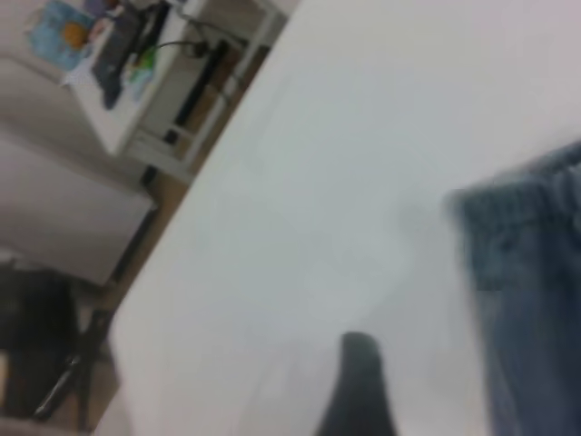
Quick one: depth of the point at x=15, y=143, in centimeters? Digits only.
255
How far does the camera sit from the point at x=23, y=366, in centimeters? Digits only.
232
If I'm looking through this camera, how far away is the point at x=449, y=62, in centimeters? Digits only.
38
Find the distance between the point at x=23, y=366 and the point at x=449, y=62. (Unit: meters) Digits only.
2.39
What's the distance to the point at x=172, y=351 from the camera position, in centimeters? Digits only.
53
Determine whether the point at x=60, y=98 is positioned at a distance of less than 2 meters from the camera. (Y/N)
N
